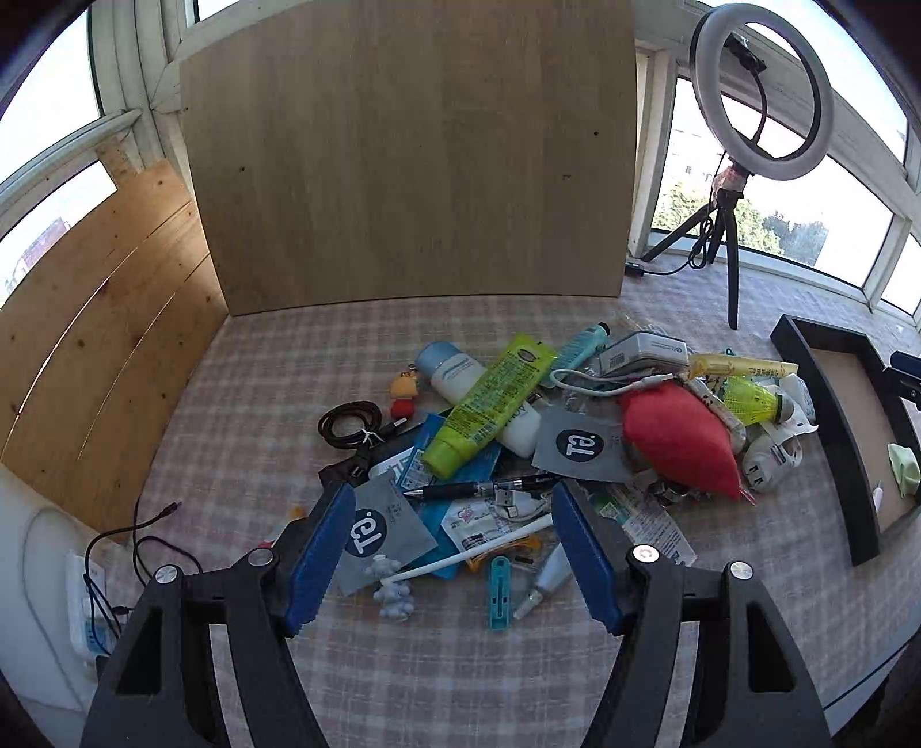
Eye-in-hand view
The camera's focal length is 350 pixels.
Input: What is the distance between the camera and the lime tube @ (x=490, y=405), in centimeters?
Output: That's 28.2 centimeters.
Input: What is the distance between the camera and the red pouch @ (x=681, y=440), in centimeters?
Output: That's 19.5 centimeters.
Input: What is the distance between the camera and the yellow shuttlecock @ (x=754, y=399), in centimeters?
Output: That's 22.7 centimeters.
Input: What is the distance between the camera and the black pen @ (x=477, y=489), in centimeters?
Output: That's 24.9 centimeters.
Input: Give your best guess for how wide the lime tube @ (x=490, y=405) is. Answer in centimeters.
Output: I'd say 4.3 centimeters.
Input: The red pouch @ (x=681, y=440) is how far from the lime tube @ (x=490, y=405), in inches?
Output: Somewhere around 5.9 inches.
